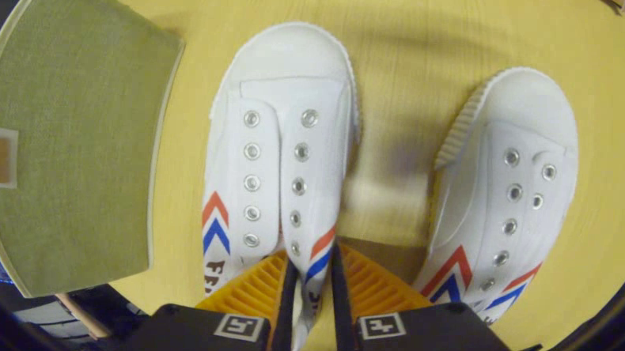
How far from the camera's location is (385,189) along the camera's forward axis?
0.147m

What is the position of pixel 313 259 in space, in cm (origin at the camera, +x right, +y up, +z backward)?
(0.0, -5.2, -12.9)

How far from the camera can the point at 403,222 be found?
0.478 feet

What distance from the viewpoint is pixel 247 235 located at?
139mm

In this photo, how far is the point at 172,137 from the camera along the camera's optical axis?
180 millimetres

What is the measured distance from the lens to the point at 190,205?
18.1 cm

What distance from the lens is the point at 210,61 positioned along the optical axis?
0.552ft

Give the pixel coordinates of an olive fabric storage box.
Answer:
(71, 131)

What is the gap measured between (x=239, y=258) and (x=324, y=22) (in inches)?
7.38

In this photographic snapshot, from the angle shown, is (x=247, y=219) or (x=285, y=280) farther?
(x=247, y=219)

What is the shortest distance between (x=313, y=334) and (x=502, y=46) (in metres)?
0.290

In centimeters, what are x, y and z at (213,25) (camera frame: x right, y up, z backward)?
(-8.6, 14.1, -16.6)

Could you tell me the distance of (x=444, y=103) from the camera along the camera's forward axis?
0.135m

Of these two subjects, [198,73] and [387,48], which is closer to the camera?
[387,48]

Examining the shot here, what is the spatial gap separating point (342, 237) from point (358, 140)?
0.070 metres

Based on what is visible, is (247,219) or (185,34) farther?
(185,34)

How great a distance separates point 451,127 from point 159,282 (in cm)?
29.7

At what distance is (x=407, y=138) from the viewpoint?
0.142 meters
